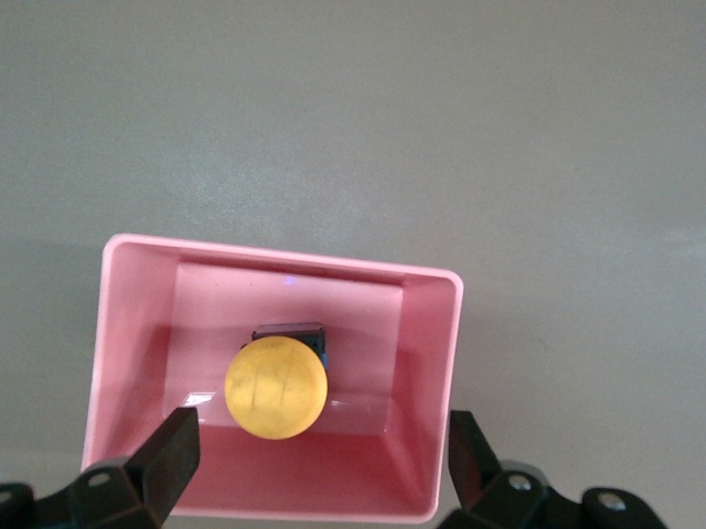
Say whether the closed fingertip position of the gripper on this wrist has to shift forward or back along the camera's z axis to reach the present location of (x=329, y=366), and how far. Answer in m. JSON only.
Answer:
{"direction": "forward", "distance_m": 0.079}

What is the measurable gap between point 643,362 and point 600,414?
44 millimetres

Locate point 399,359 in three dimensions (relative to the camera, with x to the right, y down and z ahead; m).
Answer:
(0.025, 0.053, 0.241)

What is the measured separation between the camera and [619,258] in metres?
0.266

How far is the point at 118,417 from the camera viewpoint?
180 millimetres

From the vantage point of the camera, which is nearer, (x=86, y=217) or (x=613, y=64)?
(x=86, y=217)

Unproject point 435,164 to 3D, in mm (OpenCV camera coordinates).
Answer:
(46, -59, 249)

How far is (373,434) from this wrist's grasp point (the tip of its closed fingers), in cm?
9.5

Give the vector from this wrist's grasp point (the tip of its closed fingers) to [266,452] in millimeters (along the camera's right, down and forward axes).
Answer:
(-35, 36, 54)

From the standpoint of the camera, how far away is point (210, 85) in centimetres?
23.2

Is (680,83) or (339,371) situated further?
(680,83)

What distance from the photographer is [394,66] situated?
245mm

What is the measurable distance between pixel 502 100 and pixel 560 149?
4.7 centimetres

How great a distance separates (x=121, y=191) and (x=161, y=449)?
0.157 m

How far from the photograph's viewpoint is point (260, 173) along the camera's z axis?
0.236m

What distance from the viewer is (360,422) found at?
24.6 centimetres

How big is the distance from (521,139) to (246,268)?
178 millimetres

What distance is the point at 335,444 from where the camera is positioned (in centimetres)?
23.5

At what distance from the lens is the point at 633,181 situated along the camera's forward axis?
0.266m

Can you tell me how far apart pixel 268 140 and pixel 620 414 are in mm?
273

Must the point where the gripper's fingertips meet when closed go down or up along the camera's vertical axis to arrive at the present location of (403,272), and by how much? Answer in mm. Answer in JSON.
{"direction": "up", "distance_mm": 57}

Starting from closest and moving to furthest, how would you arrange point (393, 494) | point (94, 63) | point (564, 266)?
point (393, 494), point (94, 63), point (564, 266)

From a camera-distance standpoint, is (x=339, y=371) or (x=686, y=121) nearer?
(x=339, y=371)

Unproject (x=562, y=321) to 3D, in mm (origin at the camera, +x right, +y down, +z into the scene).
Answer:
(127, 34, 262)

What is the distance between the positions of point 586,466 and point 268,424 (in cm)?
21.8

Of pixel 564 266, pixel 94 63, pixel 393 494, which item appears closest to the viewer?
pixel 393 494

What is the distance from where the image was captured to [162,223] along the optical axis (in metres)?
0.230
